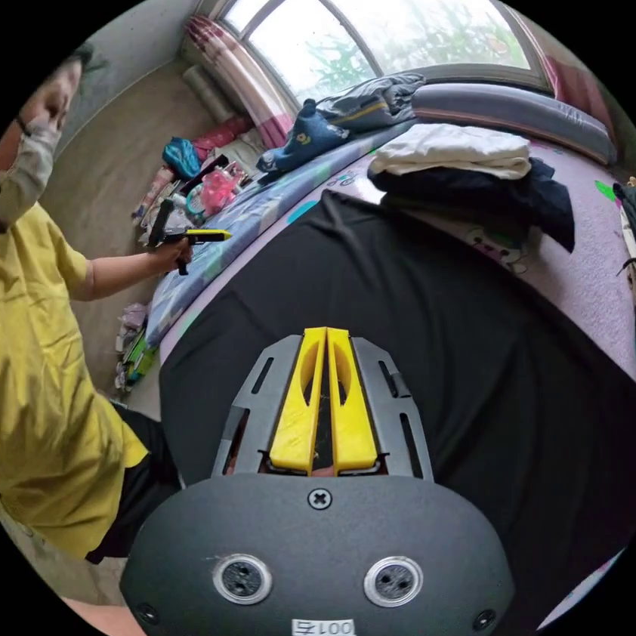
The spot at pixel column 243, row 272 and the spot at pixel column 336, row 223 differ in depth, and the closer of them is the spot at pixel column 336, row 223.
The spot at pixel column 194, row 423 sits 14.4 in from the camera.
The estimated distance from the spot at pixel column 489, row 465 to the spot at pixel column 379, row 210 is 20.6 in.
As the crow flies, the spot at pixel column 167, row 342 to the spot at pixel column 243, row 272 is 16.3 in.
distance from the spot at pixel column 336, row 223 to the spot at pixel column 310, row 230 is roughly 3.2 in
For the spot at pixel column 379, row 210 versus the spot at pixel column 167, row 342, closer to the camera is the spot at pixel column 379, row 210.
